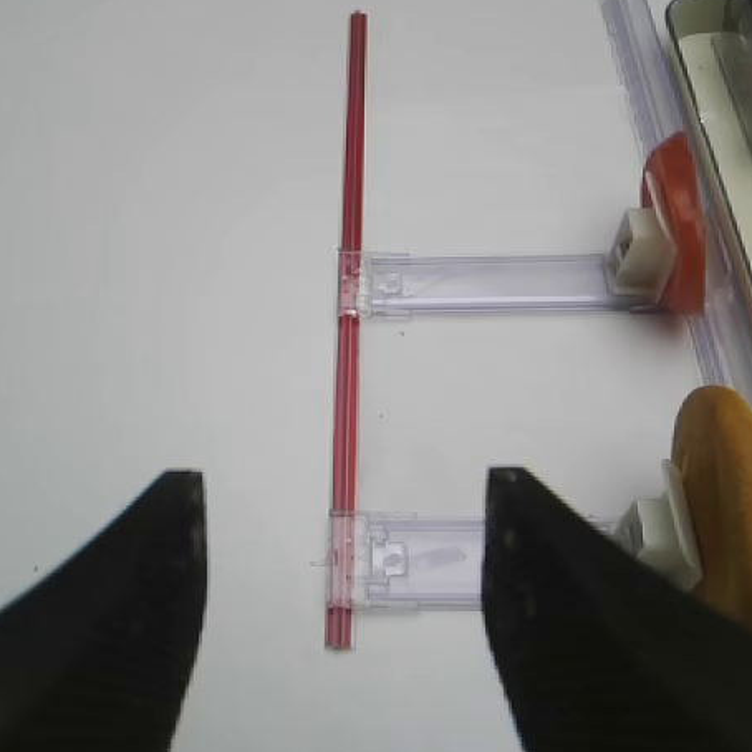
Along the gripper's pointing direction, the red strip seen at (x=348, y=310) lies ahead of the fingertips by 0.277 m.
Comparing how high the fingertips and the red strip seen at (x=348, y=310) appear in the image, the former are lower.
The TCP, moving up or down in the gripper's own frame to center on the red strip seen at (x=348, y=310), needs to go 0.064 m down.
